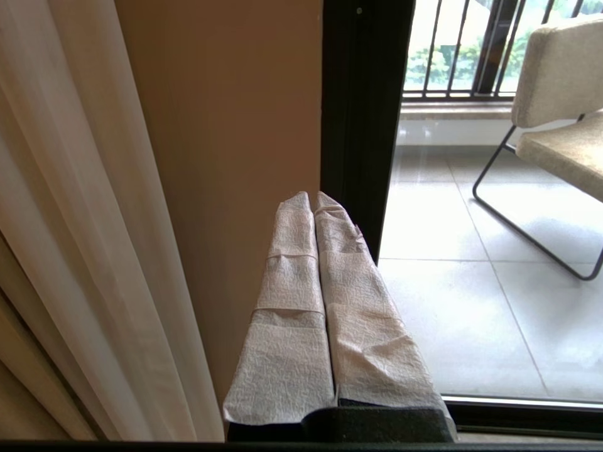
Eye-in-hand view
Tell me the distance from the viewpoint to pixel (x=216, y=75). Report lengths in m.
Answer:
0.451 m.
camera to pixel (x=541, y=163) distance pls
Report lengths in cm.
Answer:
162.2 cm.
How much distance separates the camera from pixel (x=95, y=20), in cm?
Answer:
32.8 cm.
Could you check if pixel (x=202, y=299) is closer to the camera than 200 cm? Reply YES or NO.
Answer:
YES.
